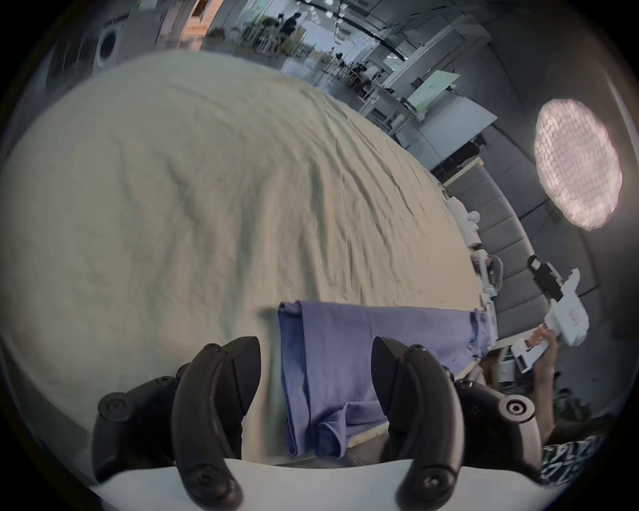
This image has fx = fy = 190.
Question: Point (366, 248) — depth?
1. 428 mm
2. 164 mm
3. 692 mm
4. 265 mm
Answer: 4. 265 mm

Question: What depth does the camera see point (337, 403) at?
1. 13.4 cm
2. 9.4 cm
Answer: 1. 13.4 cm

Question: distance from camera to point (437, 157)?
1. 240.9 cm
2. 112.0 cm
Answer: 1. 240.9 cm

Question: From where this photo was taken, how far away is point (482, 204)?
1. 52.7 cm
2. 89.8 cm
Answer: 2. 89.8 cm

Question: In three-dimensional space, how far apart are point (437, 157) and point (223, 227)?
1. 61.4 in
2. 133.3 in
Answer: 2. 133.3 in

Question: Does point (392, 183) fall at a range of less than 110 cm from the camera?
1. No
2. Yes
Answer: 2. Yes

